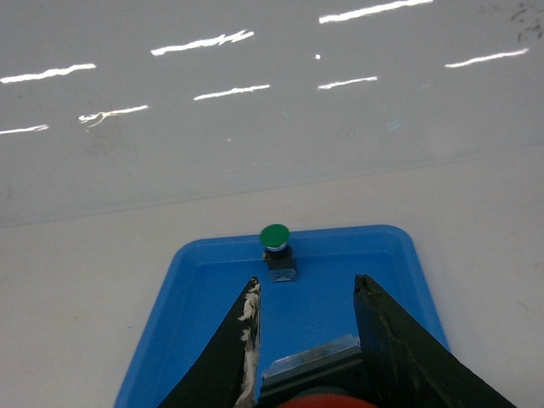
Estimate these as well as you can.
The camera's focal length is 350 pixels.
Estimate depth: point 162,116. Round it. Write numbers in words. Answer: Sixty-one centimetres
What's the distance from my viewpoint to point 381,309? Round it. Write numbers in words. Answer: Eight centimetres
Along the viewing direction, how far away is the blue tray at pixel 408,280? Round it. Write numbers in words. Answer: Forty centimetres
is the camera less than 50 centimetres away from point 240,175
(Y/N) Answer: N
What's the front-to-back distance from point 295,61 to point 82,199, relative to the camera? Round it. Write numbers in words. Answer: Twelve centimetres
